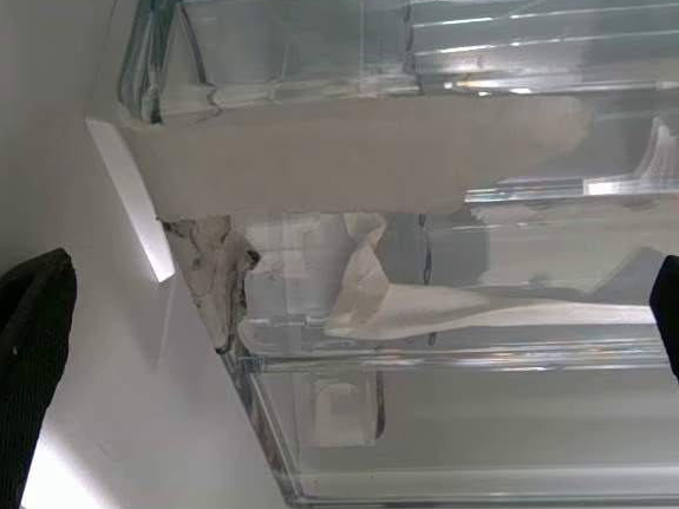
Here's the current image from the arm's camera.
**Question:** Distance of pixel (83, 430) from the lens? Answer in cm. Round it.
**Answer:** 16cm

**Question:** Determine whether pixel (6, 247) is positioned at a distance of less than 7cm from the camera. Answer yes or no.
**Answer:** No

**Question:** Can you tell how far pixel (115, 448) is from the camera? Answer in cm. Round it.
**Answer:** 17cm

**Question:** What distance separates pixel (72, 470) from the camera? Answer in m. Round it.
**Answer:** 0.16m

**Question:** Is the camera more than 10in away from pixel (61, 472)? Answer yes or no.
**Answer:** No

